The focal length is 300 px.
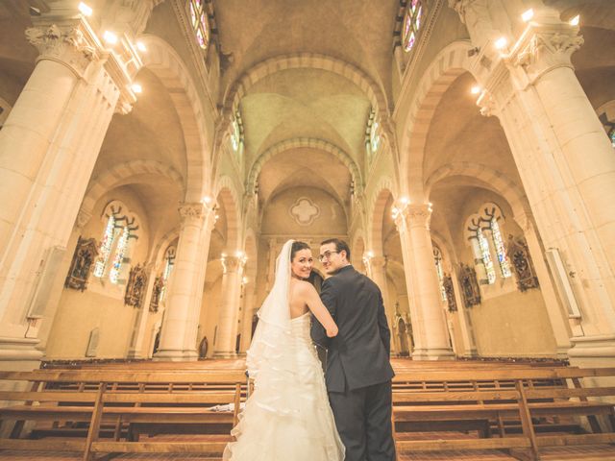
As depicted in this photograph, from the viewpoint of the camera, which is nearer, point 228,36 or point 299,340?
point 299,340

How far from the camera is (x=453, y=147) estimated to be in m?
10.4

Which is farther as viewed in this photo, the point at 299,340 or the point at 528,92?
the point at 528,92

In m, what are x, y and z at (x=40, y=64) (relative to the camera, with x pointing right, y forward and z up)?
(-3.31, 3.78, 2.06)

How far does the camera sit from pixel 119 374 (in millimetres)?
2602

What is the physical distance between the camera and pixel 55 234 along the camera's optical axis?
11.9ft

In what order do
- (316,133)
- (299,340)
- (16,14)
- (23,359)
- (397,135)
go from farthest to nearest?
(316,133) → (397,135) → (16,14) → (23,359) → (299,340)

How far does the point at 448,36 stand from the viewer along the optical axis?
22.6 feet

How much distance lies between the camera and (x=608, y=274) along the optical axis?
3322 mm

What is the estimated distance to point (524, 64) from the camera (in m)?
4.31

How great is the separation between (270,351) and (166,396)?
52.8 inches

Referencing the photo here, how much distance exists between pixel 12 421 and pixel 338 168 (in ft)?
58.9

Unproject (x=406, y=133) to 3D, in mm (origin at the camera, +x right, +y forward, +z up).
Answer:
(3033, 9289, 2945)

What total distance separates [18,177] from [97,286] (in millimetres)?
11195

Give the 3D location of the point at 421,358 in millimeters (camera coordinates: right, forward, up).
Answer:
(3067, 8203, -3455)

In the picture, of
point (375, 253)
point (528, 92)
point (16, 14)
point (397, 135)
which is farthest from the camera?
point (375, 253)

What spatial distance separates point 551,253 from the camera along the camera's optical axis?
3.78 metres

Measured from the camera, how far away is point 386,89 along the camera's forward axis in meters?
11.3

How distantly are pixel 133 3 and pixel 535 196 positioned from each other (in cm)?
664

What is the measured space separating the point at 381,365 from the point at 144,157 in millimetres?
11617

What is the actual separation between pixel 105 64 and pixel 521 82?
5.95 metres

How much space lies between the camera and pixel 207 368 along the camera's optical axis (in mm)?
4973

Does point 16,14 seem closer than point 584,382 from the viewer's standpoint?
No
